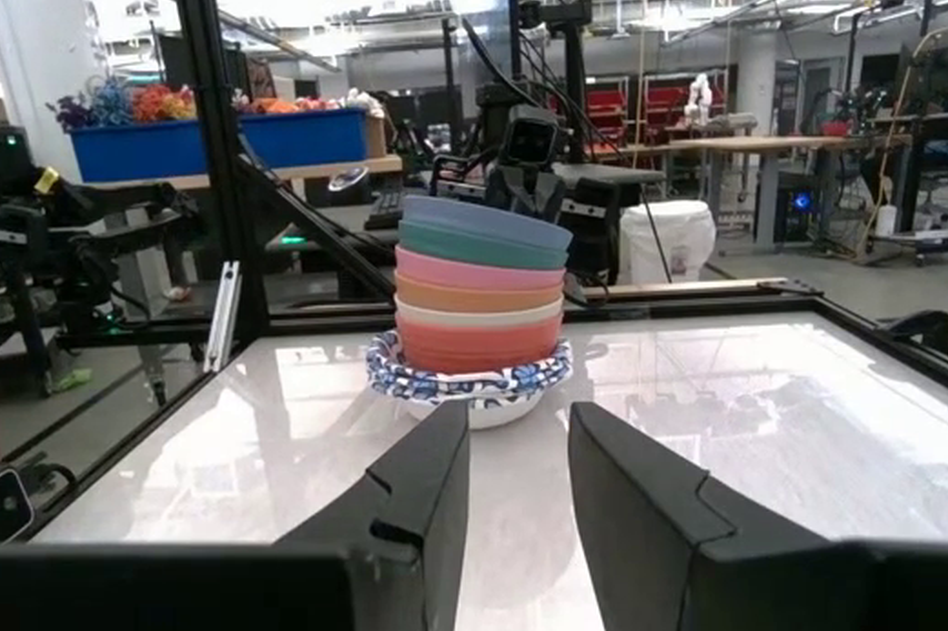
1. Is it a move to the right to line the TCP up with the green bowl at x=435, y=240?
nope
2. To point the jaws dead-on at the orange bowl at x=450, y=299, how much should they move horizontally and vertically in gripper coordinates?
left 1.9 cm and down 9.6 cm
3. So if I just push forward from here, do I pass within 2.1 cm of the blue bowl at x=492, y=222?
nope
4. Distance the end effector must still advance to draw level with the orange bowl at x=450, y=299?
37.7 cm
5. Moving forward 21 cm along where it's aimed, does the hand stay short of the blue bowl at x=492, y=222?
yep
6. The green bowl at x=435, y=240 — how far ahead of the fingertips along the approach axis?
38.3 cm
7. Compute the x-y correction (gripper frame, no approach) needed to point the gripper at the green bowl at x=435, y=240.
left 3.1 cm and down 4.7 cm
